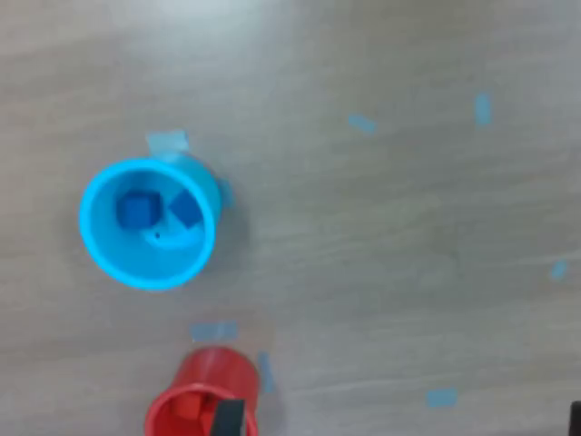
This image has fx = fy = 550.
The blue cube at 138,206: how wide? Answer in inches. 1.3in
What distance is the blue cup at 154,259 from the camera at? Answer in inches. 18.2in
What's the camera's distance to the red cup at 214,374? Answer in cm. 47.3cm
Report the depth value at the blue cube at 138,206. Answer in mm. 445mm
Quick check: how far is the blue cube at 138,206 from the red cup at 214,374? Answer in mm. 156mm
